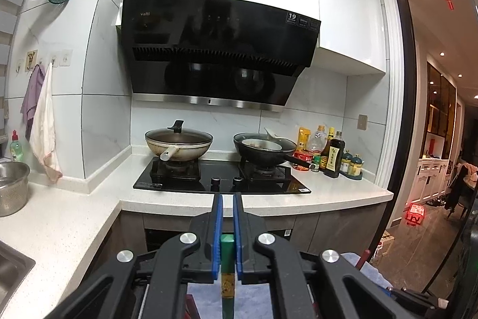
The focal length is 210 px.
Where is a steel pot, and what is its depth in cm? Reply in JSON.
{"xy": [174, 143], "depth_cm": 82.0}
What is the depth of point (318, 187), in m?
0.928
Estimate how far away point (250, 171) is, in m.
1.013
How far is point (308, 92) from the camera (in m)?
1.277
